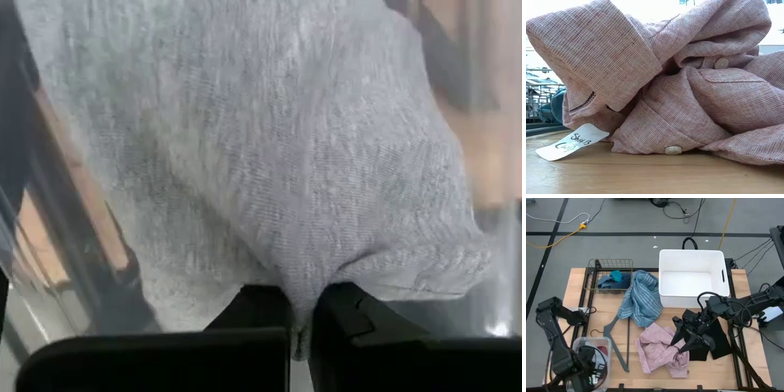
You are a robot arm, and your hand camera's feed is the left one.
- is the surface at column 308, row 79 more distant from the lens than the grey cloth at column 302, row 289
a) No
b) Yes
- b)
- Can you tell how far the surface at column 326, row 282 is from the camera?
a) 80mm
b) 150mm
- a)
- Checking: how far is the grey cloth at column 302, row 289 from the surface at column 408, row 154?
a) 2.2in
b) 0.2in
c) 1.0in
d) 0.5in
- a)
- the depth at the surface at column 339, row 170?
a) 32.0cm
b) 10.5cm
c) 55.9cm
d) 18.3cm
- b)
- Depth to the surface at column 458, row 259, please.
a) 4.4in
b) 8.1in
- a)
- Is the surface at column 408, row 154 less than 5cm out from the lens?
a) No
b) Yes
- a)
